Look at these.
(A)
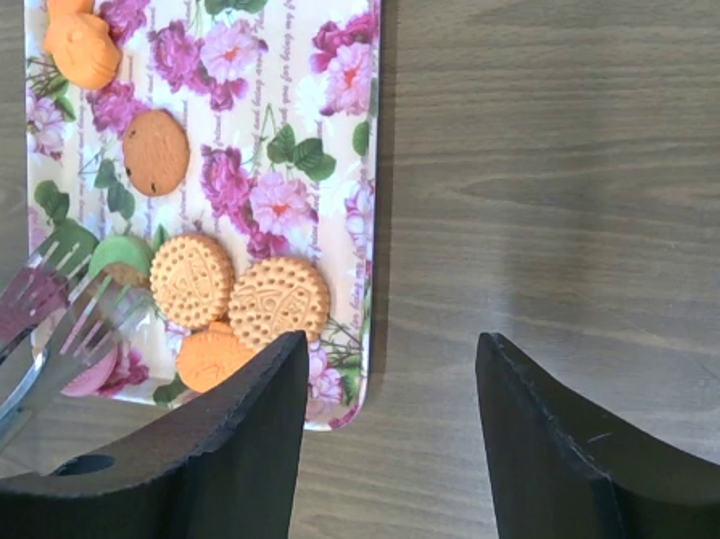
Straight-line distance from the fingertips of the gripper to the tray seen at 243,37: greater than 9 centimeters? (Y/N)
Y
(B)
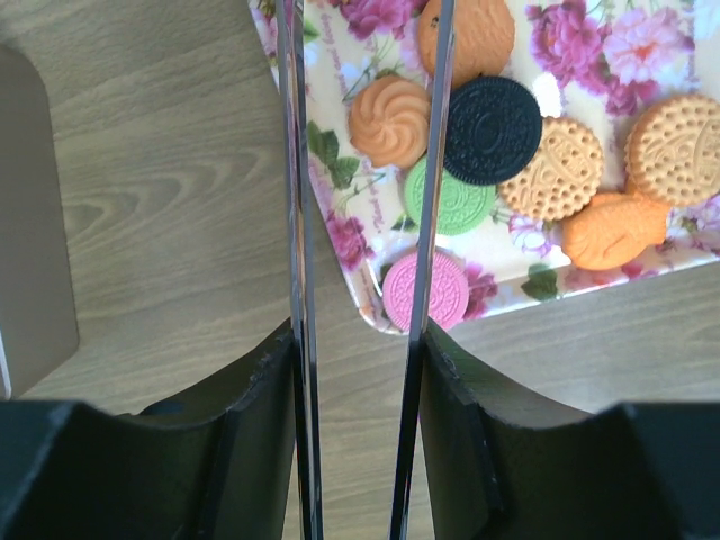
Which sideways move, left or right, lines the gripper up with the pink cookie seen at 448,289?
Right
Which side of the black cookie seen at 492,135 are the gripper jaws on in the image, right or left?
Left
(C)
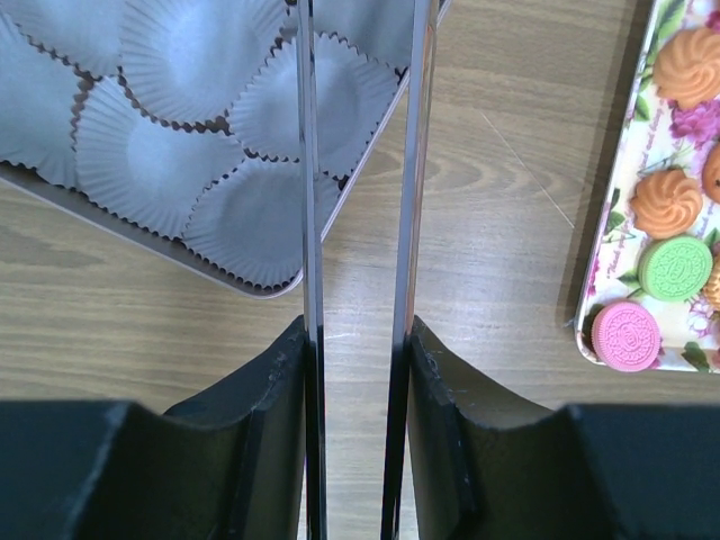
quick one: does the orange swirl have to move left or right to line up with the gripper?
Left
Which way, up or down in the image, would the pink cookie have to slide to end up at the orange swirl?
Up
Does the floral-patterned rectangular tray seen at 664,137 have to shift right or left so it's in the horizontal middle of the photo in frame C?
Left
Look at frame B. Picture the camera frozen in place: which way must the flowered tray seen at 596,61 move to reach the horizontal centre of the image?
Left
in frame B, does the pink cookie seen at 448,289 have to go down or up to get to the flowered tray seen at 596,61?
Up
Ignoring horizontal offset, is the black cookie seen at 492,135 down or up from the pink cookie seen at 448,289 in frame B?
Up
